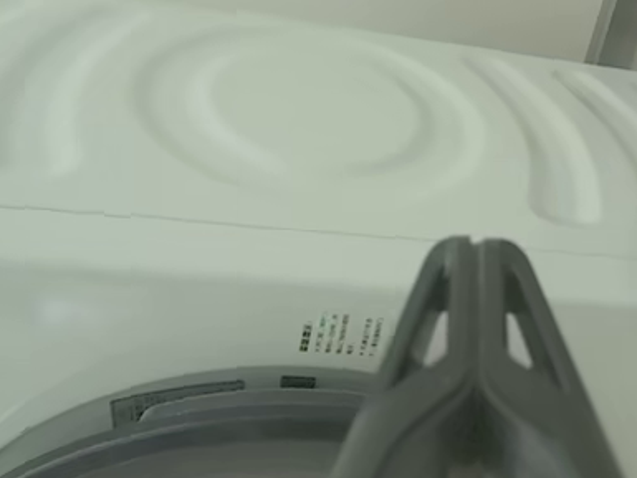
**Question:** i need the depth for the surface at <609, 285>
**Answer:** 45.7 cm.

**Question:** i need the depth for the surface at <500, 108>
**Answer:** 65.1 cm.

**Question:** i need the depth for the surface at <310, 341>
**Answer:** 43.7 cm.

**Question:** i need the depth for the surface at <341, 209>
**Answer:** 48.7 cm.

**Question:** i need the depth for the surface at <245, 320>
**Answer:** 42.9 cm.

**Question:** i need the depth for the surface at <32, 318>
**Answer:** 42.4 cm.

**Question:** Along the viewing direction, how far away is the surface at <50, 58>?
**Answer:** 58.4 cm.

